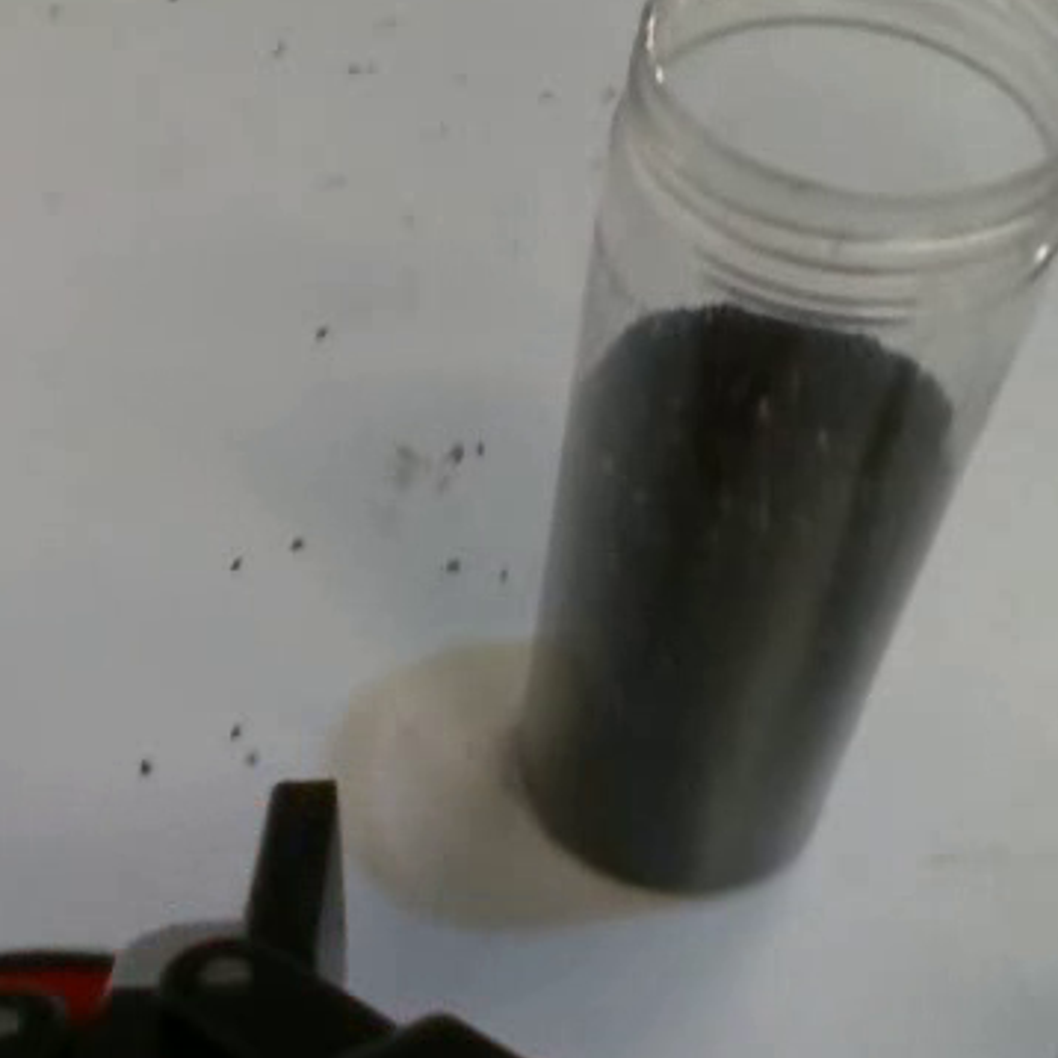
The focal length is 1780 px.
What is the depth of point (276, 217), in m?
0.487
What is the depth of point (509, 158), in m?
0.504
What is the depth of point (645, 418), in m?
0.260
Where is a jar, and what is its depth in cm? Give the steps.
Position in the image: (781, 438)
Opposite edges: (578, 345), (968, 462)
Size in pixels = sqrt((968 - 578)^2 + (462 - 345)^2) = 407 px
True size ≈ 6.0 cm
Distance from the camera = focal length * true size / size in pixels = 1780 * 6.0 / 407 = 26.2 cm
